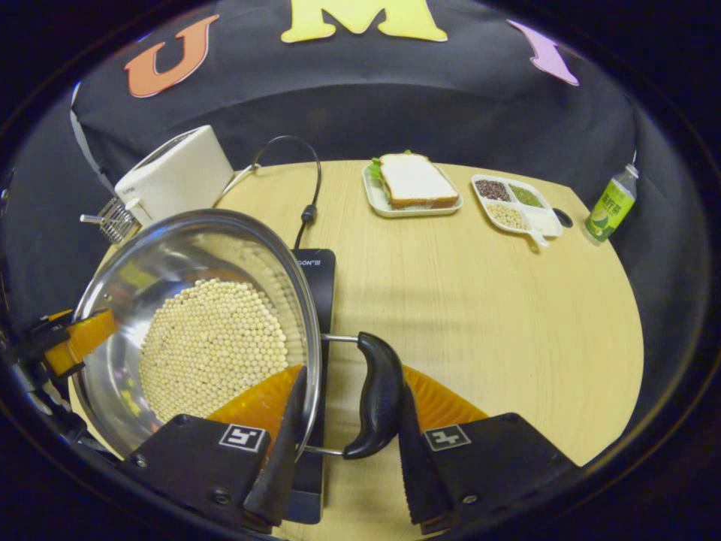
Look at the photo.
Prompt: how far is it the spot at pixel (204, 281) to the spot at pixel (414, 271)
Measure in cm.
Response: About 24.5 cm.

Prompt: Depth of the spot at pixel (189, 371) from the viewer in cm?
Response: Its depth is about 16.1 cm.

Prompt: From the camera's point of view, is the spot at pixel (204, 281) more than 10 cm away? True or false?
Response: true

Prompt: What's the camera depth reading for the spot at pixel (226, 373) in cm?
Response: 16.3 cm from the camera.

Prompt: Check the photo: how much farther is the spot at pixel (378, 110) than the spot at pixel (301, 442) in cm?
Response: Just about 35.7 cm.

